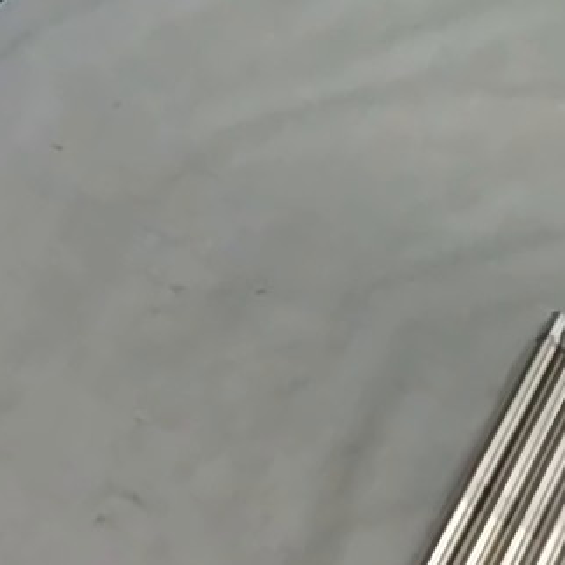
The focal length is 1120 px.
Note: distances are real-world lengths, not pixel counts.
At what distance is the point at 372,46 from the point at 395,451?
164mm

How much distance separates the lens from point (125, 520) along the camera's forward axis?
0.316 m

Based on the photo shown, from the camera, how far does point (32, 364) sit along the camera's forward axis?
0.345 meters

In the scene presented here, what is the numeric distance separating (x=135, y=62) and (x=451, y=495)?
7.99 inches

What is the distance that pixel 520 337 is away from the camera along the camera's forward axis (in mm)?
341

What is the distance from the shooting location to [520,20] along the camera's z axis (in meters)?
0.421

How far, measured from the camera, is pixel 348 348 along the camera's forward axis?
34.4 centimetres

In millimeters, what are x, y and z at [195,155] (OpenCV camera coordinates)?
(-31, -45, 391)

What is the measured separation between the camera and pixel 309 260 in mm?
364

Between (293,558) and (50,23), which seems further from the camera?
(50,23)

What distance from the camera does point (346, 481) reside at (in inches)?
12.53

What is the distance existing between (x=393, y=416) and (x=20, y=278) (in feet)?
0.425

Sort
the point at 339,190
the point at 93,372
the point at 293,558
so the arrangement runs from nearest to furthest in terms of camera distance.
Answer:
1. the point at 293,558
2. the point at 93,372
3. the point at 339,190

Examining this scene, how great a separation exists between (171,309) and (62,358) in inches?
1.49

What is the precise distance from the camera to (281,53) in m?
0.416

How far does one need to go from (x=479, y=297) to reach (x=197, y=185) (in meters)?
0.103

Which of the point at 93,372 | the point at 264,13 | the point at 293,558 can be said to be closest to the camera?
the point at 293,558

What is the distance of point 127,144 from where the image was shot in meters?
0.396

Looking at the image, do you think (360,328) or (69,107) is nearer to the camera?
(360,328)

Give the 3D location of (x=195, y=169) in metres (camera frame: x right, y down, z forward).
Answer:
(-0.030, -0.040, 0.388)

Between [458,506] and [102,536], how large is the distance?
0.098 meters

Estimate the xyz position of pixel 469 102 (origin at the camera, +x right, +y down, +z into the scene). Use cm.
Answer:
(6.6, -6.4, 39.9)
